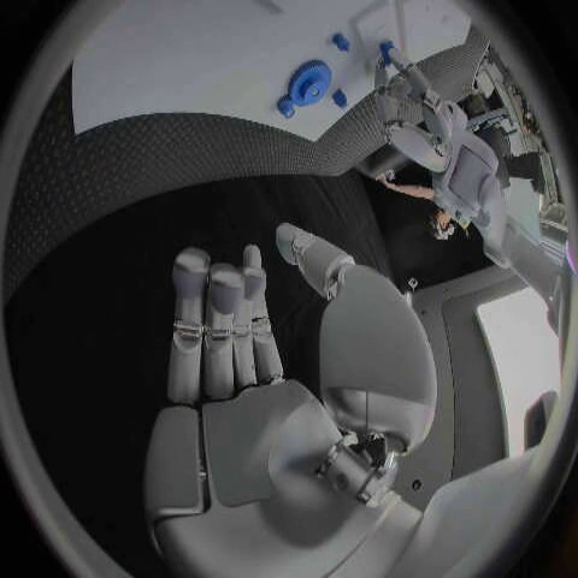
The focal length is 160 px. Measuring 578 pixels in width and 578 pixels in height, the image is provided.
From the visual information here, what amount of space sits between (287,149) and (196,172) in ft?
0.629

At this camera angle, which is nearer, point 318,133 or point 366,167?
point 318,133

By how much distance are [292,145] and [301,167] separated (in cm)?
14.8

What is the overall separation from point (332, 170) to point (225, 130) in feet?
1.814

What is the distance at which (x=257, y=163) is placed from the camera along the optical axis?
28.6 cm

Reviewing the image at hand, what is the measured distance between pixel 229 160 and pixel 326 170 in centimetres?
45.5

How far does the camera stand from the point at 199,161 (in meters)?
0.190

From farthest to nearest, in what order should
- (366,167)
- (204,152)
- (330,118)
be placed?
(366,167) → (330,118) → (204,152)

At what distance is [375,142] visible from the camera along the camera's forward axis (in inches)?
17.87

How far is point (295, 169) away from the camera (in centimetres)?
41.2

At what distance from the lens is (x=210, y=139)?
0.165 m

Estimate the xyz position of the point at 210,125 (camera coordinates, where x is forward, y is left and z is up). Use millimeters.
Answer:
(146, 90, 158)

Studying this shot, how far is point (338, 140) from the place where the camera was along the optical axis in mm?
353

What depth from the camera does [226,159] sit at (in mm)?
225

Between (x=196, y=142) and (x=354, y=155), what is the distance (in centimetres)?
59.3

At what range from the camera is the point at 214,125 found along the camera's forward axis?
15.0 centimetres

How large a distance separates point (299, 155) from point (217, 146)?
231 millimetres

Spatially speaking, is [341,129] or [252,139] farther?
[341,129]

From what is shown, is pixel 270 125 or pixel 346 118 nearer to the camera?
pixel 270 125

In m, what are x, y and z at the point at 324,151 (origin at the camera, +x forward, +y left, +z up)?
(0.382, -0.111, 0.306)

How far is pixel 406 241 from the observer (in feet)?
8.315

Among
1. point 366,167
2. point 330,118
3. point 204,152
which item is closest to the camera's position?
point 204,152

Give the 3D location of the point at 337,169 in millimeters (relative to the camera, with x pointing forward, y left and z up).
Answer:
(602, -228, 409)
